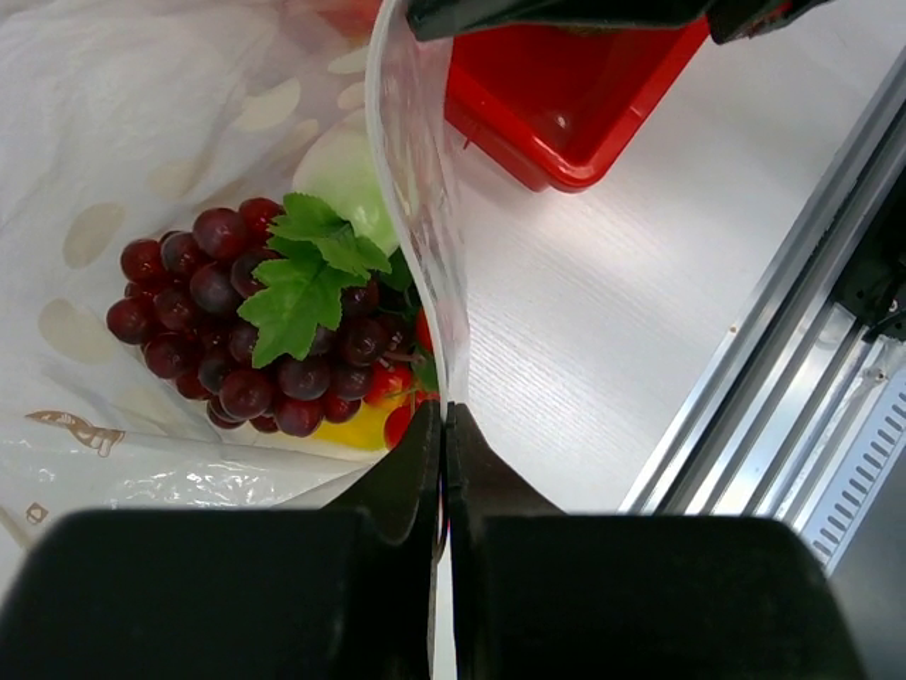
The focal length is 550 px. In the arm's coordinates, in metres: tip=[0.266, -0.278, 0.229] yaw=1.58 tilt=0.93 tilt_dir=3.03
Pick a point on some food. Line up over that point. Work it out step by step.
Food: pixel (278, 319)
Spot straight below the gripper: (397, 392)
Offset right in the picture ≈ -0.052 m
Offset up in the picture ≈ 0.028 m
Picture right, in the arm's axes = (cos(yaw), sin(yaw)) = (cos(1.58), sin(1.58)) = (-0.009, 1.000)
Picture up, in the arm's axes = (-sin(yaw), cos(yaw)) = (-1.000, -0.009)
Move = offset right * picture right + offset up * picture up = -0.052 * (-0.009, 1.000) + 0.028 * (-1.000, -0.009) = (-0.028, -0.052) m
Target = tip + move = (0.266, -0.278) + (-0.028, -0.052) = (0.238, -0.330) m
Length of the move = sqrt((-0.028)^2 + (-0.052)^2) = 0.059 m
Lined up to begin with (within 0.02 m)? 0.059 >= 0.02, so no
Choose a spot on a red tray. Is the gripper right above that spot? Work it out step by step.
Red tray: pixel (552, 99)
Spot straight below the gripper: (397, 392)
Offset right in the picture ≈ 0.101 m
Offset up in the picture ≈ 0.200 m
Picture right, in the arm's axes = (cos(yaw), sin(yaw)) = (cos(1.58), sin(1.58)) = (-0.009, 1.000)
Picture up, in the arm's axes = (-sin(yaw), cos(yaw)) = (-1.000, -0.009)
Move = offset right * picture right + offset up * picture up = 0.101 * (-0.009, 1.000) + 0.200 * (-1.000, -0.009) = (-0.201, 0.099) m
Target = tip + move = (0.266, -0.278) + (-0.201, 0.099) = (0.065, -0.179) m
Length of the move = sqrt((-0.201)^2 + 0.099^2) = 0.224 m
Lined up (within 0.02 m)? 0.224 >= 0.02, so no
